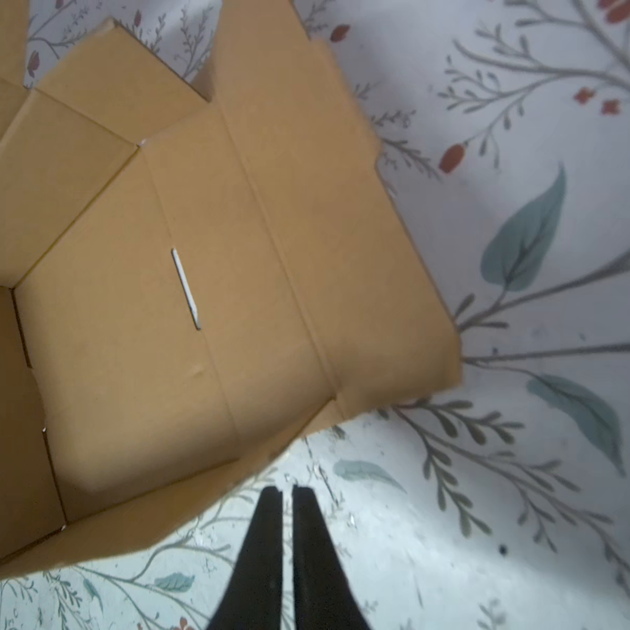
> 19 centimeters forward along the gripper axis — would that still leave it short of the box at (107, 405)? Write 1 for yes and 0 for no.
0
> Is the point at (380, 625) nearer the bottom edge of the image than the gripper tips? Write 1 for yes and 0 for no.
1
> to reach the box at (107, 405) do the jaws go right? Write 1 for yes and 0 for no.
0
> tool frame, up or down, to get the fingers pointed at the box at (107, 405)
down
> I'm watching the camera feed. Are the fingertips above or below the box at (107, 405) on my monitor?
below
